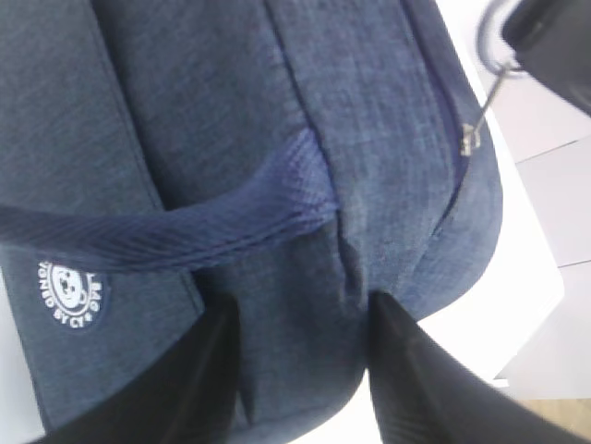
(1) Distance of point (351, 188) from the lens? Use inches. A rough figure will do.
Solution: 4 inches
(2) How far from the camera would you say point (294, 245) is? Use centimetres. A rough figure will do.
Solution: 11 centimetres
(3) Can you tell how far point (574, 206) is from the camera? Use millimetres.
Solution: 1584 millimetres
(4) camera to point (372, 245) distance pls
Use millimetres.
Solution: 112 millimetres
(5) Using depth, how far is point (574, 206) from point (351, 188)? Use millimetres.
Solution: 1759 millimetres
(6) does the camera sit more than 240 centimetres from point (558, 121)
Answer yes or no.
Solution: no
